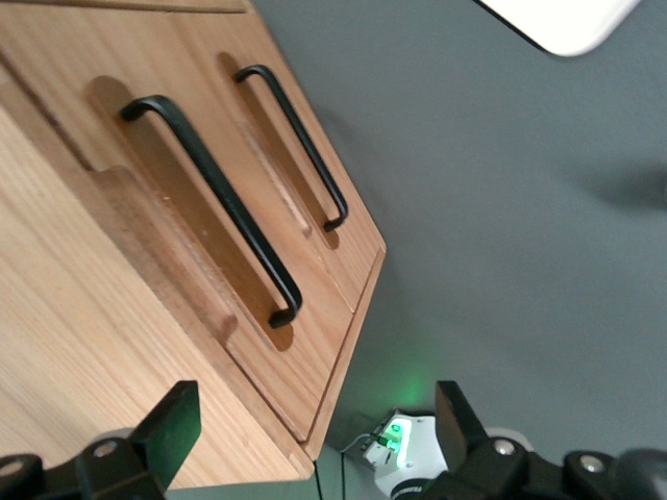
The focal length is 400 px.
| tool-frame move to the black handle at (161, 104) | Left by 4 inches, then up by 5 inches, then forward by 3 inches. |
